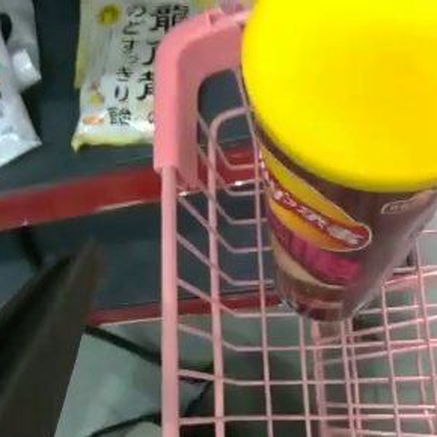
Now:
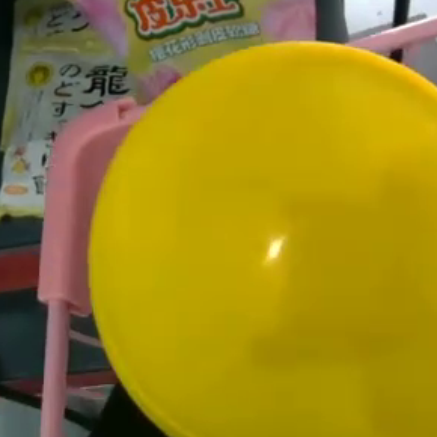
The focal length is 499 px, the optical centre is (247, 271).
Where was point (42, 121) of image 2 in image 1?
[114, 57]
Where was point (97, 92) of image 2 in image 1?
[161, 30]
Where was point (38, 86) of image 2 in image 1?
[108, 26]
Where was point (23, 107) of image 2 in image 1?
[95, 46]
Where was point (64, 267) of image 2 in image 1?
[173, 143]
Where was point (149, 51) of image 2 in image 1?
out of view
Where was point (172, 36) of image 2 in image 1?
out of view
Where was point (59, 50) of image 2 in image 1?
out of view
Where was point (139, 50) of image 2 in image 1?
out of view
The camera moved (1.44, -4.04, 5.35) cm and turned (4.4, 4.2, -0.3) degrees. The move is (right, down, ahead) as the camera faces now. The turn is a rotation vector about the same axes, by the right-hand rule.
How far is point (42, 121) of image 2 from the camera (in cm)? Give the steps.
Same point in image 1: (114, 57)
Lens distortion: small
Corrected for the turn = (114, 57) rotated by (-4.4, -4.2, 0.3) degrees = (80, 96)
Disparity in x = 80 - 42 = 38 px
Pixels from centre = 80 - 247 = -167 px
Depth = (focal length * move right - pixels from centre * move ahead) / disparity = (499 * 1.44 - (-167) * 5.35) / 38 = (718.56 - (-893.45)) / 38 = 1612.01 / 38 = 42.4 cm
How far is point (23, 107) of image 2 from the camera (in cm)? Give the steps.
Same point in image 1: (95, 46)
Lens distortion: small
Corrected for the turn = (95, 46) rotated by (-4.4, -4.2, 0.3) degrees = (61, 85)
Disparity in x = 61 - 23 = 38 px
Pixels from centre = 61 - 247 = -186 px
Depth = (focal length * move right - pixels from centre * move ahead) / disparity = (499 * 1.44 - (-186) * 5.35) / 38 = (718.56 - (-995.1)) / 38 = 1713.66 / 38 = 45.1 cm
